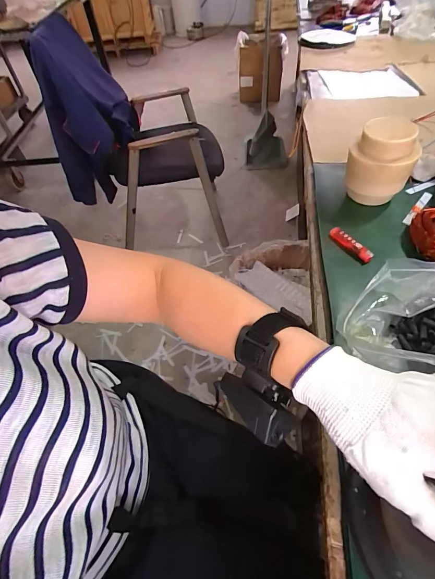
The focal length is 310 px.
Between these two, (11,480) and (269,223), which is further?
(269,223)

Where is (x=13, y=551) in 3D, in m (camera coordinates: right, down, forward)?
(-0.134, 0.172, 0.203)

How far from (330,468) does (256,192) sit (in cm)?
185.4

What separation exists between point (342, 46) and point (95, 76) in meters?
1.076

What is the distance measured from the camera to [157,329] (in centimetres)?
139.5

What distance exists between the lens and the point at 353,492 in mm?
307

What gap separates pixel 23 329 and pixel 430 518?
0.278m

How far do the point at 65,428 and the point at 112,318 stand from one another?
10.7 cm

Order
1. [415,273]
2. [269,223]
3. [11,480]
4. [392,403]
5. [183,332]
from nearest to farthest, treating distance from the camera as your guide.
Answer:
[392,403] < [11,480] < [183,332] < [415,273] < [269,223]

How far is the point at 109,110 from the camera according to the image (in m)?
1.264

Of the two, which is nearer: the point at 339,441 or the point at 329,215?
the point at 339,441

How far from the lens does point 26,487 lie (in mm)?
219

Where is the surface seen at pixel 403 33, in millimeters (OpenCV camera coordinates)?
(837, -1153, 1390)

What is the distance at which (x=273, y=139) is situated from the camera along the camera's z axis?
90.70 inches

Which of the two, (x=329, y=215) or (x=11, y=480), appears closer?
(x=11, y=480)

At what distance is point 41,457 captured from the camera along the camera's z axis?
0.230m

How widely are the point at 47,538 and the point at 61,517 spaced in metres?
0.014

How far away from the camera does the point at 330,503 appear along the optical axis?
0.316 meters

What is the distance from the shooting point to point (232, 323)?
25.8 centimetres

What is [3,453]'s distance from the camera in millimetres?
211

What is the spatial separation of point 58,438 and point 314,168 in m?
0.725

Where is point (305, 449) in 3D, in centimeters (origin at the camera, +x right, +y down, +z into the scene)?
(29.1, 52.8, 101.6)

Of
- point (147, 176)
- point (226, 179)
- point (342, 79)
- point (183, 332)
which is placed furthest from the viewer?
point (226, 179)
